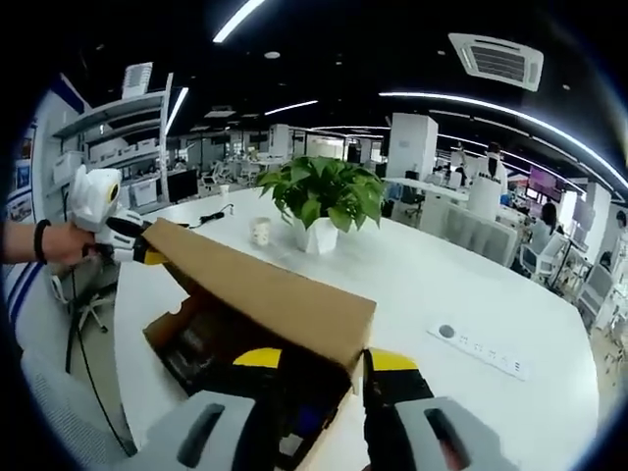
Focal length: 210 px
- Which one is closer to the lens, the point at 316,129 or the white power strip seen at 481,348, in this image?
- The white power strip seen at 481,348
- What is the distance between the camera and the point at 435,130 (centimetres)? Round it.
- 431 cm
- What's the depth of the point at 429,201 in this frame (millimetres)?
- 2644 mm
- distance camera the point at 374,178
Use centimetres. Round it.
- 56 cm
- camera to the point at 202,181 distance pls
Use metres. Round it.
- 4.20 m
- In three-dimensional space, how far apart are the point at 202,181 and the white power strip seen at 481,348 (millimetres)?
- 5449 mm
